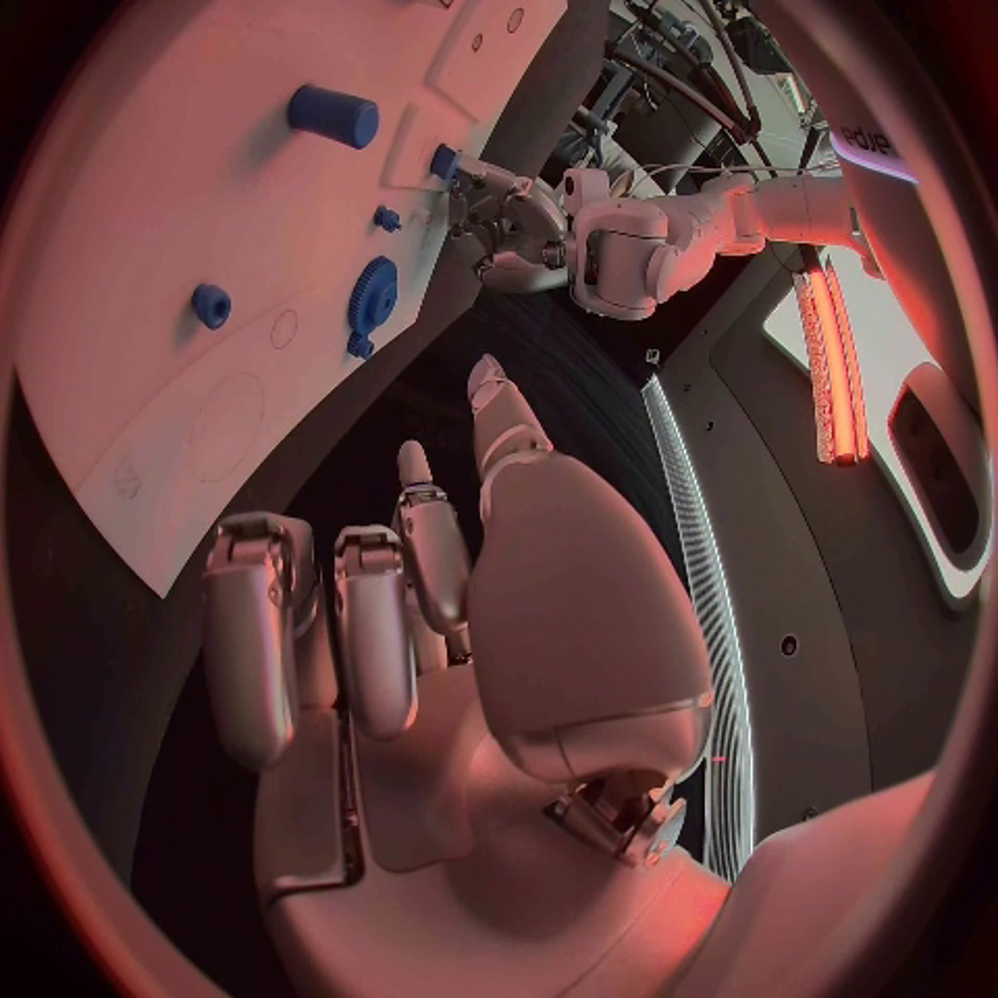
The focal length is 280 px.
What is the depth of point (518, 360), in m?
1.409
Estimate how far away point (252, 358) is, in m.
0.125
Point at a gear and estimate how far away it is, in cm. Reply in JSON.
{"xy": [375, 298], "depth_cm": 20.9}
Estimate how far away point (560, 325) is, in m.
2.006
